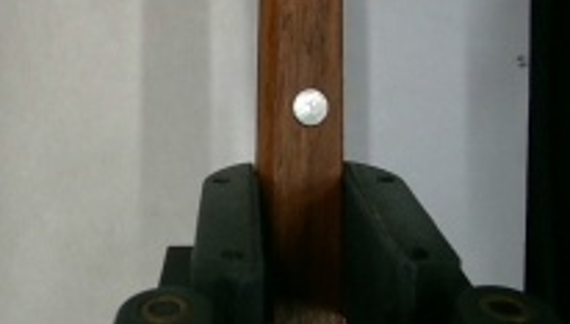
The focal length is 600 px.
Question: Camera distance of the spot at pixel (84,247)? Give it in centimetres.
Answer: 14.3 centimetres

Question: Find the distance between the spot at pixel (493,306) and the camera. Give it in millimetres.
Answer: 67 millimetres

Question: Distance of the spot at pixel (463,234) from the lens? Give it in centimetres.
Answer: 15.2 centimetres

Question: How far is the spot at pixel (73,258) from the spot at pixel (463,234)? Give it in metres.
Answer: 0.096 metres

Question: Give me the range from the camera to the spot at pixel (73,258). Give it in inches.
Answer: 5.6 inches

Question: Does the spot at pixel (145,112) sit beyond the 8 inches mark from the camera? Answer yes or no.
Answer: No

